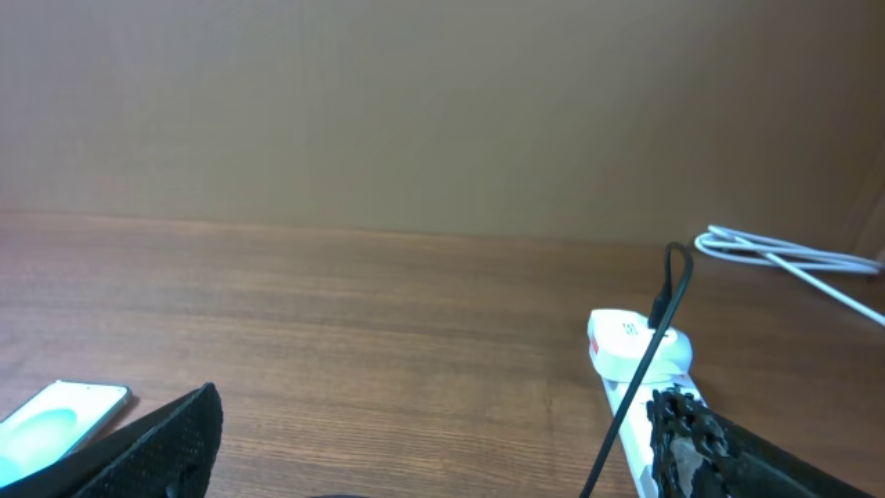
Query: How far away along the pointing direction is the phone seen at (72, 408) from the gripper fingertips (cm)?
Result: Roughly 17.2 cm
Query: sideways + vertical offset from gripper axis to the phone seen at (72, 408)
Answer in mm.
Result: 267 mm to the left and 170 mm down
